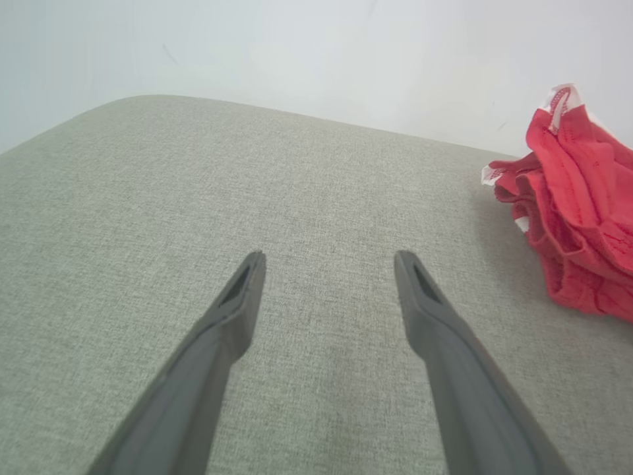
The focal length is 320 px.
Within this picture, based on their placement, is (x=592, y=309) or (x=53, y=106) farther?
(x=53, y=106)

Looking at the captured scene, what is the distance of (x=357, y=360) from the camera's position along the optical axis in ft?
0.535

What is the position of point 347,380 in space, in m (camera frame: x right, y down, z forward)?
(0.016, 0.072, 0.156)

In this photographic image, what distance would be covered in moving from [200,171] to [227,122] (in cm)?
11.7

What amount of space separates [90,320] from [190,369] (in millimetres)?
137

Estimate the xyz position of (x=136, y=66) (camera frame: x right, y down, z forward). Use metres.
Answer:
(-0.311, -0.296, 0.559)

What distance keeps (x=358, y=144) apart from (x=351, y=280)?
0.664ft

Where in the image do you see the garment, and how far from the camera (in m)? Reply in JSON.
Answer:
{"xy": [616, 231], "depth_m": 0.168}

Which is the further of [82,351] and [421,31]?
[421,31]

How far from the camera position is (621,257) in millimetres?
160

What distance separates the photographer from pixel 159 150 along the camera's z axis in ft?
0.968

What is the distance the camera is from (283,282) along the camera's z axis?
193 millimetres

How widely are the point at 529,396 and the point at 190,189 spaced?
0.855ft

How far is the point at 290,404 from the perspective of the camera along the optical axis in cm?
14.7

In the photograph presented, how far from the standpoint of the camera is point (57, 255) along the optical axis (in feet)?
0.636

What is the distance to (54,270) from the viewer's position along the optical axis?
0.186 metres

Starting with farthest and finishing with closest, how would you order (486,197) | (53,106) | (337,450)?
(53,106)
(486,197)
(337,450)

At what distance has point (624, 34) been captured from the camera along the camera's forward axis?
462mm
